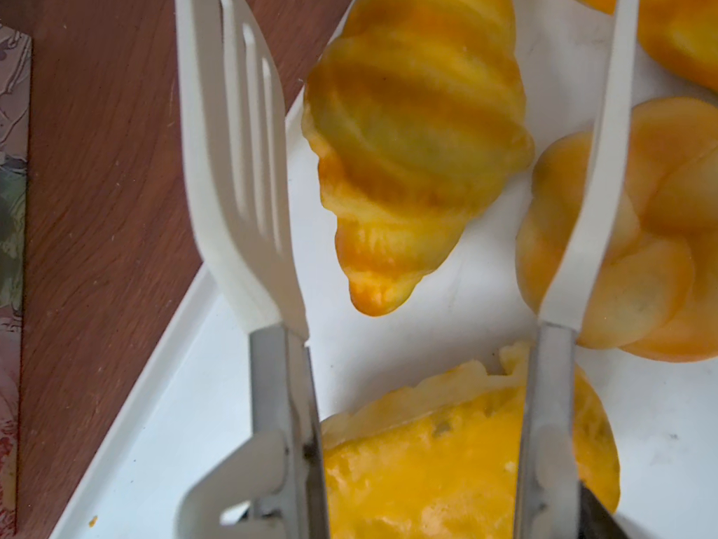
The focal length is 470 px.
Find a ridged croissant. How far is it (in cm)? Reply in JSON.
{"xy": [415, 92], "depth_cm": 14.4}
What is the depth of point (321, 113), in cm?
15.6
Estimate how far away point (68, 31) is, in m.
0.194
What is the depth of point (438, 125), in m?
0.144
